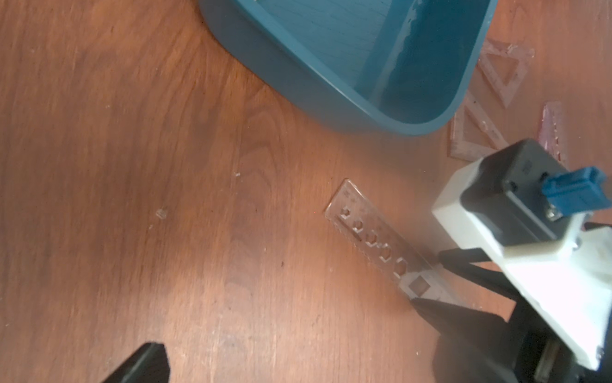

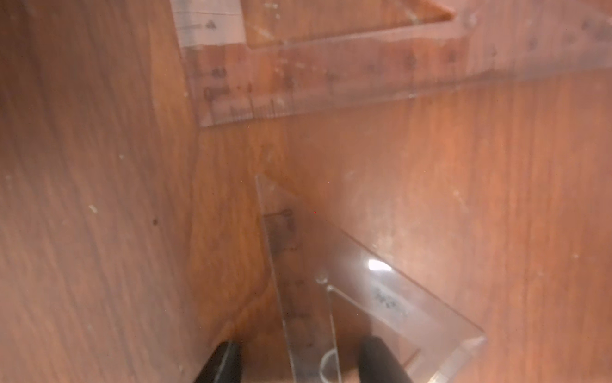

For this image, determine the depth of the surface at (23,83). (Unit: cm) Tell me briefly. Approximately 7.8 cm.
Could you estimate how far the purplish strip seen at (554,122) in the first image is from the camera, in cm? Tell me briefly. Roughly 34.0 cm.
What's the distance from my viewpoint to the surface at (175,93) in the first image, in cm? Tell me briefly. Around 16.8 cm.
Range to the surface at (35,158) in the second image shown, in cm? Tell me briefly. The camera is 8.4 cm from the surface at (35,158) in the second image shown.
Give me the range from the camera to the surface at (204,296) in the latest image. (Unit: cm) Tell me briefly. That's 9.8 cm.
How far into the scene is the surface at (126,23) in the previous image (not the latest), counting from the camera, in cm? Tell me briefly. Depth: 15.7 cm.
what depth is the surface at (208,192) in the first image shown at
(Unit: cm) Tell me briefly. Around 17.7 cm.
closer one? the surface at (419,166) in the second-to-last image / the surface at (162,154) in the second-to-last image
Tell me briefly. It's the surface at (162,154) in the second-to-last image.
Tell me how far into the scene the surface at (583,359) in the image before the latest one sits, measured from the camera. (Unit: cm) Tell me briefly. I'd say 15.7 cm.
